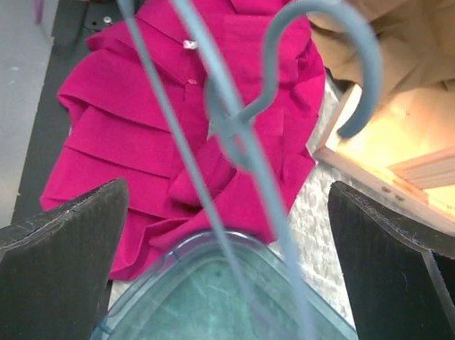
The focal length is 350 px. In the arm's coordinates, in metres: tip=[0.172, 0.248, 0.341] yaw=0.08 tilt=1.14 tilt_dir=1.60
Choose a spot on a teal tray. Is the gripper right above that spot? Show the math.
Teal tray: pixel (184, 311)
Where the gripper would land: (209, 219)
Gap right in the image ≈ -0.026 m
Gap up in the image ≈ -0.109 m
Image right, in the arm's axes = (cos(yaw), sin(yaw)) = (cos(0.08), sin(0.08)) = (0.997, 0.080)
Image up, in the arm's axes = (-sin(yaw), cos(yaw)) = (-0.080, 0.997)
Move = gap right · image right + gap up · image up = -0.026 · (0.997, 0.080) + (-0.109) · (-0.080, 0.997) = (-0.017, -0.111) m
Goal = tip + move = (0.172, 0.248) + (-0.017, -0.111) = (0.155, 0.137) m
Length of the move = √((-0.017)² + (-0.111)²) = 0.112 m
Lined up (within 0.02 m)? 0.112 ≥ 0.02, so no
